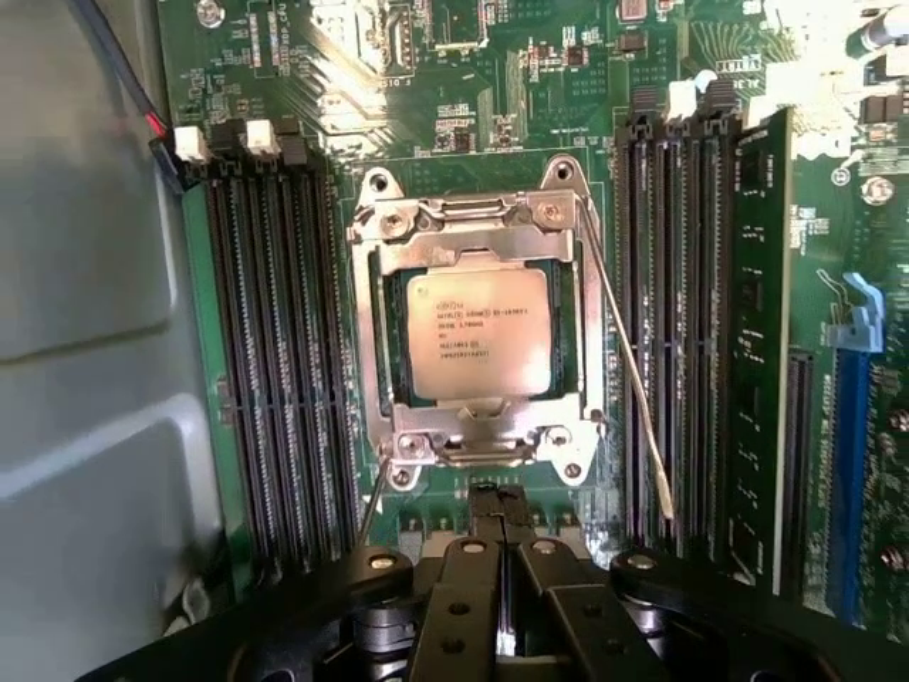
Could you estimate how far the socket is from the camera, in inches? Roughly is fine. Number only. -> 7
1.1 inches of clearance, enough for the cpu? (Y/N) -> N.
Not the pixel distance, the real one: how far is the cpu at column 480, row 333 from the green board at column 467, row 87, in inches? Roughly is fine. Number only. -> 3
